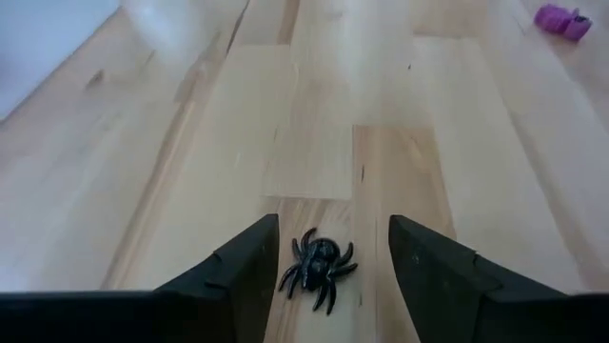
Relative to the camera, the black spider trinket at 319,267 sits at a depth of 12.2 cm.
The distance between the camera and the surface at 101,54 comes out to 22.2 cm.
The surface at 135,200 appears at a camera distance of 14.6 cm.
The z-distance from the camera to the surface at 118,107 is 18.7 cm.
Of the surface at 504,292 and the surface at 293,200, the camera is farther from the surface at 293,200.
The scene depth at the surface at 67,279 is 12.4 cm.
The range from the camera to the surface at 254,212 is 14.0 cm.
